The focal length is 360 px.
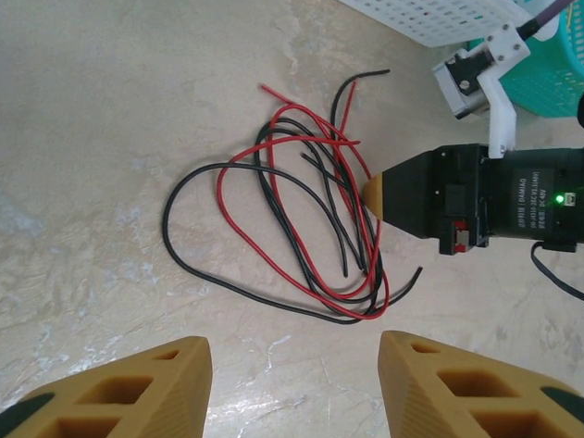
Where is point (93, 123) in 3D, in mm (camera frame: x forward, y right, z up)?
(198, -111, 53)

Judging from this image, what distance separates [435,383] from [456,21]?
1.080ft

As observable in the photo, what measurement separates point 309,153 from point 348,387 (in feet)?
0.609

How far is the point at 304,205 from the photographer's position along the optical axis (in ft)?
0.898

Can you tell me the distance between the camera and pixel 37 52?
0.186 metres

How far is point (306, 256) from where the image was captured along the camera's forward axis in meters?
0.267

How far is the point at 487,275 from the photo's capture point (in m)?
0.406

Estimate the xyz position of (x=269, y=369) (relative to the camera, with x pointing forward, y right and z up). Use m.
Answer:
(0.246, -0.015, -0.102)

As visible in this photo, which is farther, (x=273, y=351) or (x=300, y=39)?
(x=300, y=39)

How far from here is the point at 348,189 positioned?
0.293 meters

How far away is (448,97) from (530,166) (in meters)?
0.068

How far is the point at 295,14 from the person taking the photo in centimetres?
28.5

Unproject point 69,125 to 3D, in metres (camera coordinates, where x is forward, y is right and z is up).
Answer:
(0.192, -0.120, 0.050)

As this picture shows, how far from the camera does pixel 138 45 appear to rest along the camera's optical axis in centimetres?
21.5

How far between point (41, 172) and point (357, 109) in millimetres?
239

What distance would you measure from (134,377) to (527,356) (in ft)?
1.660

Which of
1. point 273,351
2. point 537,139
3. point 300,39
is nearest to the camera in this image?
point 273,351

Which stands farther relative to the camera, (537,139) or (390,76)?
(537,139)

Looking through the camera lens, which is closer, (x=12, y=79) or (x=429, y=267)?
(x=12, y=79)

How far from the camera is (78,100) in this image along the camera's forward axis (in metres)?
0.195

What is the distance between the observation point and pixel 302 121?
0.279 m

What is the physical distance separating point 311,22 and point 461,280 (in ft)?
0.950

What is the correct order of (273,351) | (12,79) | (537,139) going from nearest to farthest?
(12,79) < (273,351) < (537,139)
